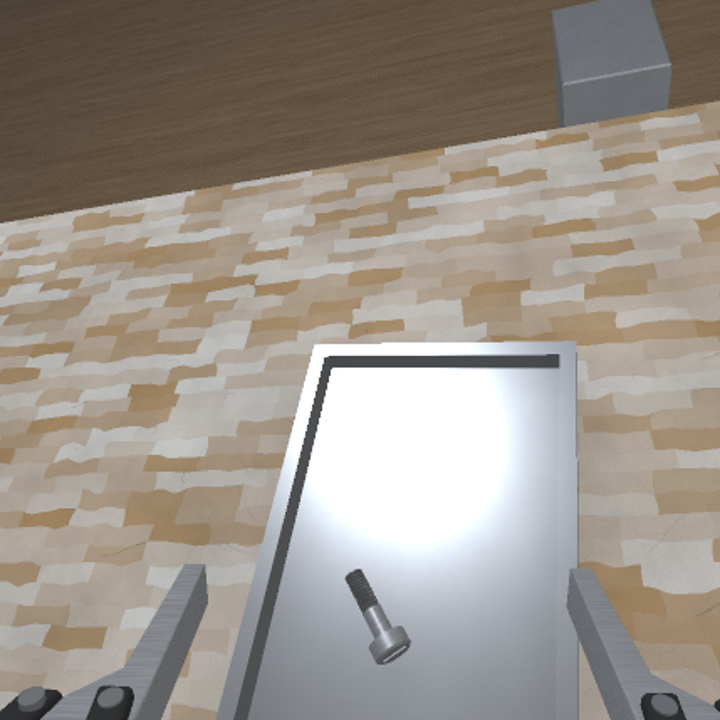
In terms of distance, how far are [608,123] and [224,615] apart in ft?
1.137

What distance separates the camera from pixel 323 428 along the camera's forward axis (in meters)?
0.321

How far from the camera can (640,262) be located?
32.2 centimetres

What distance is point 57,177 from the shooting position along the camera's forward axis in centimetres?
242.4

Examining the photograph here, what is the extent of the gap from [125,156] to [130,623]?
93.29 inches

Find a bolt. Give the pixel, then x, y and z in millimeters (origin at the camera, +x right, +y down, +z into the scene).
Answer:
(378, 621), at (7, 101, 251)

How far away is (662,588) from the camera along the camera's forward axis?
24.1 cm

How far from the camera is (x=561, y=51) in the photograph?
1.357 meters

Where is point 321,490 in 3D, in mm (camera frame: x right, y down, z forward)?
(-18, 61, 302)

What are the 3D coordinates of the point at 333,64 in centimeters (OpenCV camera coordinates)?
(-9.8, -108.2, 231.3)

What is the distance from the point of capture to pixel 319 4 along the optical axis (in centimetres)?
260.4

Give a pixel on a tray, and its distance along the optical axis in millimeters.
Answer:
(442, 564), 267 millimeters

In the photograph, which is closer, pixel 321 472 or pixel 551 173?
pixel 321 472

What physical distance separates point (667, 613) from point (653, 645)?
1.3 cm

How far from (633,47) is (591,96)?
12.9 cm

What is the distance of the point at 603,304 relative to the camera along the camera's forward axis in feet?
1.035

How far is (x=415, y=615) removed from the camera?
0.852 ft

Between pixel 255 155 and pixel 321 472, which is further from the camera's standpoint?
pixel 255 155
